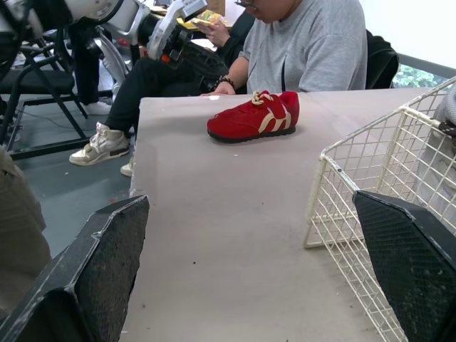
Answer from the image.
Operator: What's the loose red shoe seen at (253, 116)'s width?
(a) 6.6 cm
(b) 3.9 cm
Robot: a
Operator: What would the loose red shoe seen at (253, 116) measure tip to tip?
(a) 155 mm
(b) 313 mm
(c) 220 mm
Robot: a
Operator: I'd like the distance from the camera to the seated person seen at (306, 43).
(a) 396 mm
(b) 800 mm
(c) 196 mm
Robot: b
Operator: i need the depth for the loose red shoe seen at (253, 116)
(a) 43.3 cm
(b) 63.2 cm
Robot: a
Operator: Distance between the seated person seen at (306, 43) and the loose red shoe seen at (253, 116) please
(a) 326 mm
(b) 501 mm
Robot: b
